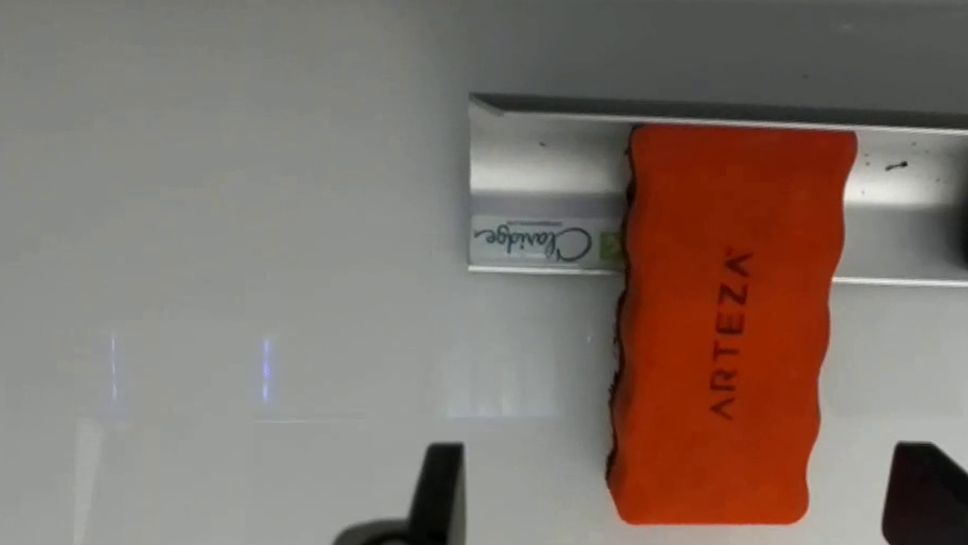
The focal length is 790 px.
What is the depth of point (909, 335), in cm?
27.0
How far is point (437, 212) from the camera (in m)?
0.258
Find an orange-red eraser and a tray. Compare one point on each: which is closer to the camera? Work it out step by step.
Orange-red eraser: pixel (729, 326), depth ≈ 20.5 cm
Tray: pixel (540, 172), depth ≈ 23.6 cm
Compare the depths: 20.5 < 23.6
Answer: orange-red eraser
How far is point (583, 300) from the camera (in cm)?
26.1
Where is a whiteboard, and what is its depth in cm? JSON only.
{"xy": [155, 207], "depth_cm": 25.6}
